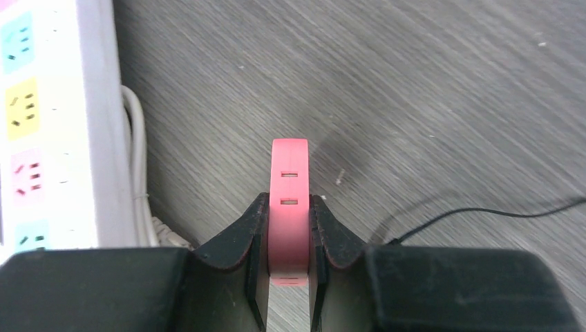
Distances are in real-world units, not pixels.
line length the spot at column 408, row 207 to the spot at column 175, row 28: 203 millimetres.
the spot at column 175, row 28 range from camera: 211 millimetres.
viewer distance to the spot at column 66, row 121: 163 millimetres.
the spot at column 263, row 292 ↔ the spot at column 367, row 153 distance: 119 millimetres.
